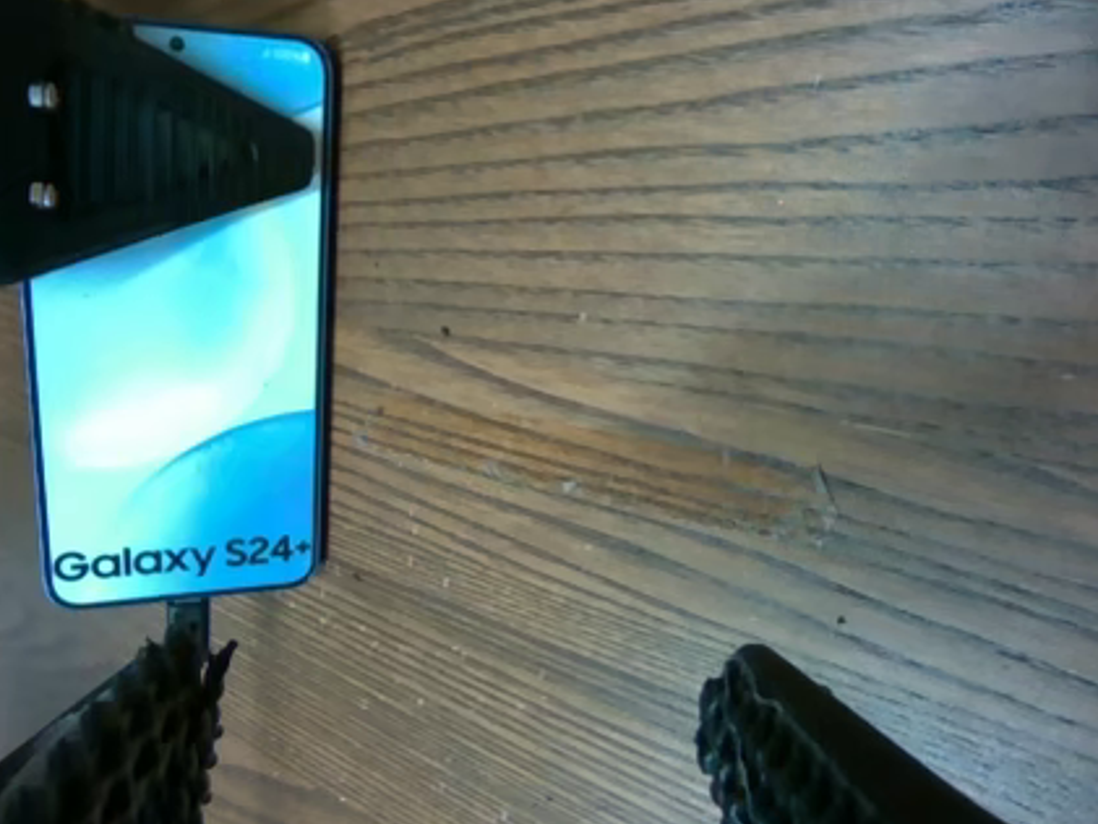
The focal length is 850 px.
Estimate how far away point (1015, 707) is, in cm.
16.0
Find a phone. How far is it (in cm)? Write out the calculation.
Location: (176, 327)
Endpoints: (24, 313), (326, 320)
Span in the image = sqrt((326 - 24)**2 + (320 - 313)**2) = 302 px
Real span ~ 7.9 cm
Depth = focal length * real span / span in the image = 850 * 7.9 / 302 = 22.2 cm
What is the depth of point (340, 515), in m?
0.255
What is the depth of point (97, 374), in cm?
23.0
